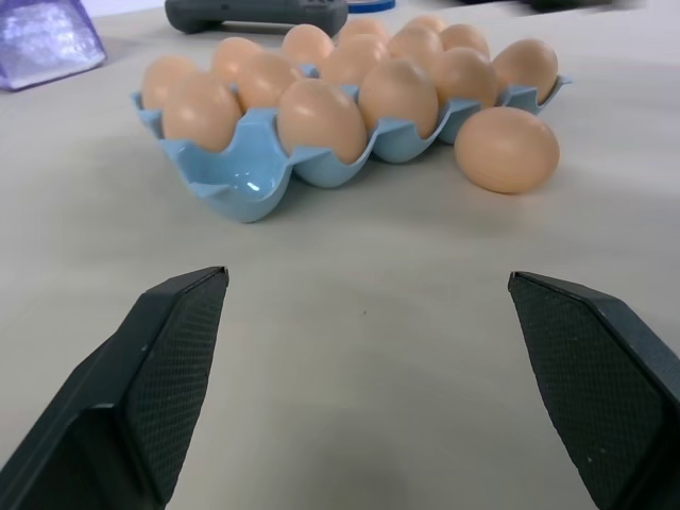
Find which of the spot at (x=454, y=125) and the spot at (x=367, y=455) lies farther from the camera.
the spot at (x=454, y=125)

What is the depth value of the light blue egg carton near (x=250, y=176), in cm?
around 20.3 cm

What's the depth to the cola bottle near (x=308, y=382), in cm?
cola bottle not visible

Can you tell how far the spot at (x=538, y=71) is from the camera, in cm?
around 24.8 cm

